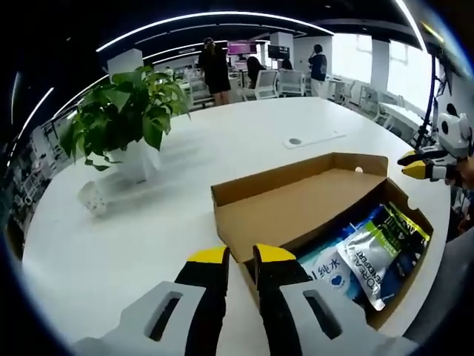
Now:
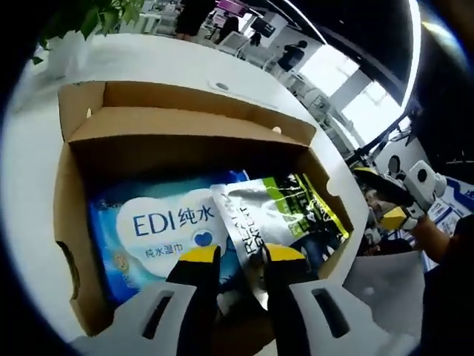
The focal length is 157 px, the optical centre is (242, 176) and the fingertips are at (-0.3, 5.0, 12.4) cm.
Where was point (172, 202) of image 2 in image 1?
[312, 264]
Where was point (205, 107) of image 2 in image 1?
[297, 177]
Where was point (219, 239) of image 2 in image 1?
[345, 277]
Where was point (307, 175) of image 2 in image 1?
[392, 201]
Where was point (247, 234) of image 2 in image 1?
[363, 267]
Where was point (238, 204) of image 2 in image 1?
[354, 251]
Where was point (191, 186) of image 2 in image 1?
[321, 249]
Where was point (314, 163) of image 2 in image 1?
[395, 189]
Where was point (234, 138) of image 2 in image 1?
[341, 212]
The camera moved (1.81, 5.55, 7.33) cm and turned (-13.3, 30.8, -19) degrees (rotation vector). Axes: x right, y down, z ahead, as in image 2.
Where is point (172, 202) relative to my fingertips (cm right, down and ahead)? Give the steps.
Same point in image 1: (312, 264)
Lens distortion: too large to triangulate
Depth by eye ≈ 13.1 cm
Right of the camera ≈ -6.3 cm
Down from the camera ≈ 2.3 cm
From the fingertips = (right, down, depth) - fingertips = (-6.3, 2.3, 13.1) - (-0.3, 5.0, 12.4) = (-6.0, -2.7, 0.7) cm
If I closed now, would that point be between the fingertips? no
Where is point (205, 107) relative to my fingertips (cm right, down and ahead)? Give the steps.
Same point in image 1: (297, 177)
Lens distortion: too large to triangulate
Depth by eye ≈ 25.2 cm
Right of the camera ≈ -6.6 cm
Down from the camera ≈ -12.1 cm
From the fingertips = (right, down, depth) - fingertips = (-6.6, -12.1, 25.2) - (-0.3, 5.0, 12.4) = (-6.3, -17.1, 12.8) cm
If I closed now, would that point be between the fingertips? no
